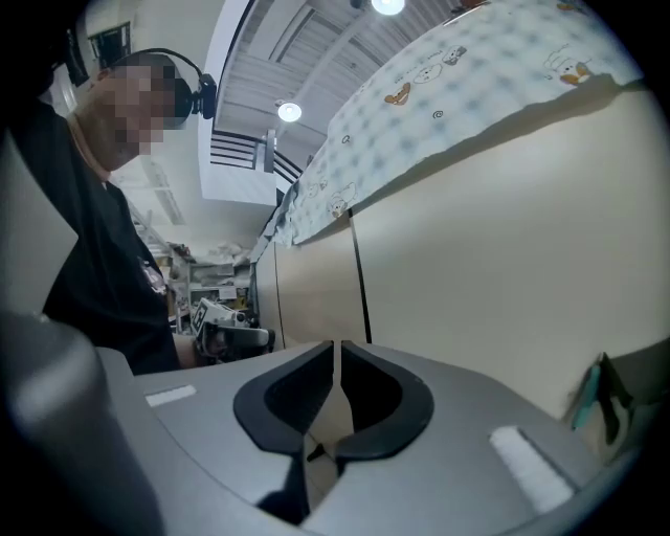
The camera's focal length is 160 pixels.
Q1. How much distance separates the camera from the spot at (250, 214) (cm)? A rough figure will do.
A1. 229 centimeters

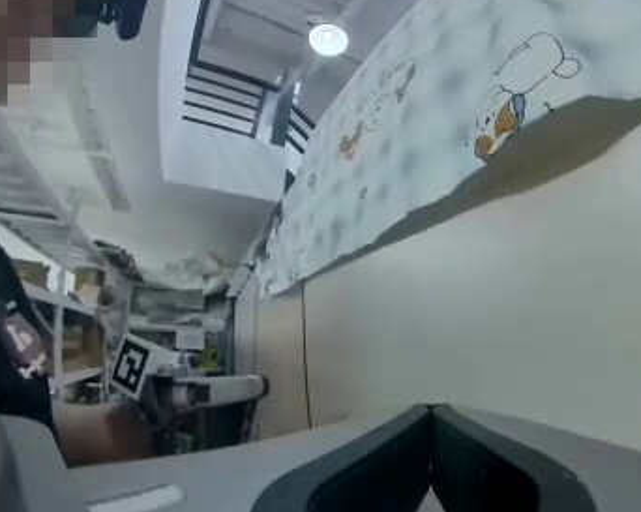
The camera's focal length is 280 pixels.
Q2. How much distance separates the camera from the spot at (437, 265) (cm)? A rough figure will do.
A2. 28 centimeters

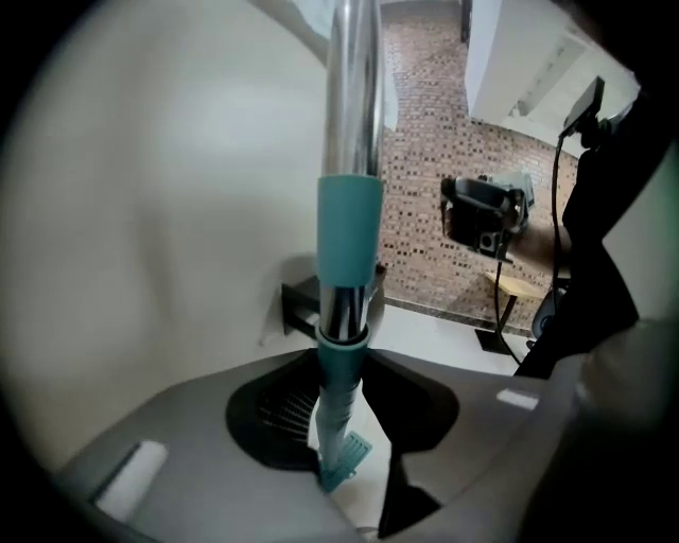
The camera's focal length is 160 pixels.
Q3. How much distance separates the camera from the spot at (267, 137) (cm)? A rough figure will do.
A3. 13 centimeters

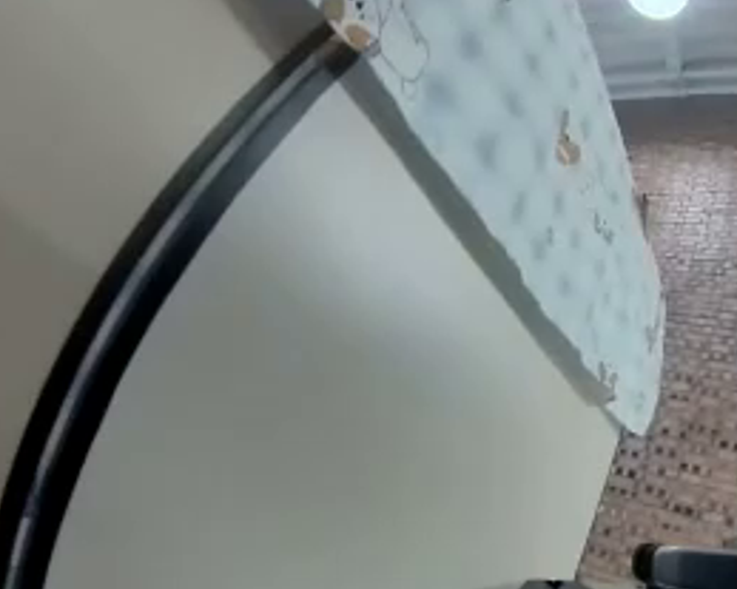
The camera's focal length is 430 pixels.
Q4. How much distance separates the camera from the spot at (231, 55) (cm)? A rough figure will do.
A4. 29 centimeters

